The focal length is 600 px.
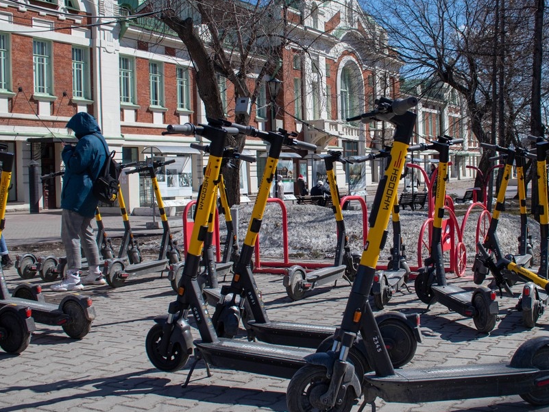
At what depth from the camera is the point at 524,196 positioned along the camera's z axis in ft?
20.7

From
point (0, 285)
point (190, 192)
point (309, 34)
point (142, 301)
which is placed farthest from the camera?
point (190, 192)

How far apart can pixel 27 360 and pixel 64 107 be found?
968 inches

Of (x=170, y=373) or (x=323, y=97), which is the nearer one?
(x=170, y=373)

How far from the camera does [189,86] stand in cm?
3327

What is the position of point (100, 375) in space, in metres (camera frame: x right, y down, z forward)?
(-1.23, 1.20, 4.46)

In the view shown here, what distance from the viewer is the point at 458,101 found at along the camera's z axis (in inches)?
1007

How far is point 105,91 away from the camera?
94.6 ft

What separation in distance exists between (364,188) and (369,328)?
84.4ft

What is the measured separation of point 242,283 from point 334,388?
1.75 m

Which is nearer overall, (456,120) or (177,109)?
(456,120)

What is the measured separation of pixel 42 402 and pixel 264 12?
11.1 meters

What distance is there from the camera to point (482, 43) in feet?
56.4

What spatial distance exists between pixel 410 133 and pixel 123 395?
2482 mm

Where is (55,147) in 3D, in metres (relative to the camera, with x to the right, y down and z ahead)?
(-9.80, -2.64, 28.21)

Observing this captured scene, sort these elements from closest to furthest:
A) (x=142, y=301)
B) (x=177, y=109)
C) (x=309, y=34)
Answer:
1. (x=142, y=301)
2. (x=309, y=34)
3. (x=177, y=109)

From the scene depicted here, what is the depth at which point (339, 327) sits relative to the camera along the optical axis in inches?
137

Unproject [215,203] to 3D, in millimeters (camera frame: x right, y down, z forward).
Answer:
(-490, -25, 5169)

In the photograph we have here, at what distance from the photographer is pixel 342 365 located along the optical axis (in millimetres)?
3073

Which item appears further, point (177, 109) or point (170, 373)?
point (177, 109)

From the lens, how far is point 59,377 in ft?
14.6

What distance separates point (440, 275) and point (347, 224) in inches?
256

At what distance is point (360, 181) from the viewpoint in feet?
94.0
